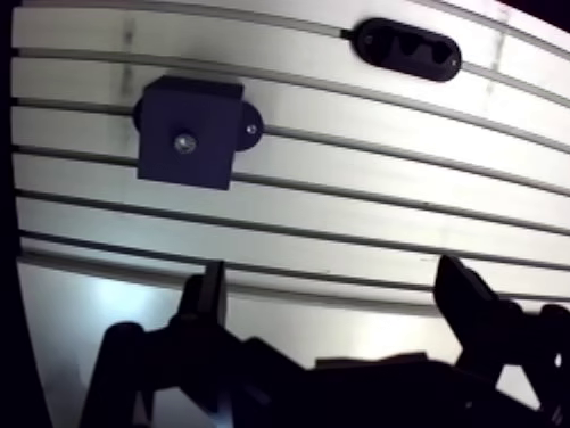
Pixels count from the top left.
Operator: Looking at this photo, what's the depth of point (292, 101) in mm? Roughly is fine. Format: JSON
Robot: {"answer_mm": 386}
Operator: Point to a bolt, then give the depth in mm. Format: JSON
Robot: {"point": [187, 142], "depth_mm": 320}
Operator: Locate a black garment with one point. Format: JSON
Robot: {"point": null}
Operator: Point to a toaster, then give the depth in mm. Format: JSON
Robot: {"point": null, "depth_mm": null}
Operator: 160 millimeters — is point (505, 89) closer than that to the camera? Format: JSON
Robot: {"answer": false}
